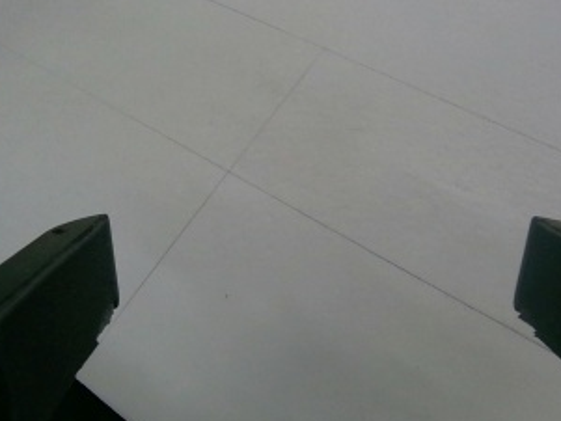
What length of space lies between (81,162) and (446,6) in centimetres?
22.3

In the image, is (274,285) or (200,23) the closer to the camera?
(274,285)

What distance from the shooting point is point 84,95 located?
22.0cm

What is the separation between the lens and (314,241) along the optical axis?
0.18 m

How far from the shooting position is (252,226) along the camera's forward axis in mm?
187

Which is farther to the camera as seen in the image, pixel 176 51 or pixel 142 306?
pixel 176 51

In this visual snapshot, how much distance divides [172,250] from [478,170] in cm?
14.9

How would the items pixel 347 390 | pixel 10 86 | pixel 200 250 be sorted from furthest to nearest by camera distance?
pixel 10 86
pixel 200 250
pixel 347 390

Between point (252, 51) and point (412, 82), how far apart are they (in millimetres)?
90

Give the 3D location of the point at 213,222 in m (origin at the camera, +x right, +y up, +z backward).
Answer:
(-0.031, -0.006, -0.189)

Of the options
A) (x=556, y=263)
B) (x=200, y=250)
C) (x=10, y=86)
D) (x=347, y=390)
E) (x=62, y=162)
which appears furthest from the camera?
(x=10, y=86)

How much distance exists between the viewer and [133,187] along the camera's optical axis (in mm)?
197

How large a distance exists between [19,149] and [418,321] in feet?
0.69

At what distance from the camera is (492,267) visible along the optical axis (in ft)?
0.58

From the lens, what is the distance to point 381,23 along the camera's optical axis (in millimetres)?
233

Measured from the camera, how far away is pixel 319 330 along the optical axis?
0.17 metres

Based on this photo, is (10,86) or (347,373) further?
(10,86)

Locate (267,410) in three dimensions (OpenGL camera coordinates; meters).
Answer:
(-0.005, -0.078, -0.157)

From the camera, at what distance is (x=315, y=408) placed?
0.16 metres

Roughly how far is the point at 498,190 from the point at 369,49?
0.10 m

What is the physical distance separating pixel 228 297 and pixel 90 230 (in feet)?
0.32

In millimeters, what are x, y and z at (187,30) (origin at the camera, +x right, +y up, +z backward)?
(-55, 106, -236)

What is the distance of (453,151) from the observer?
0.20m
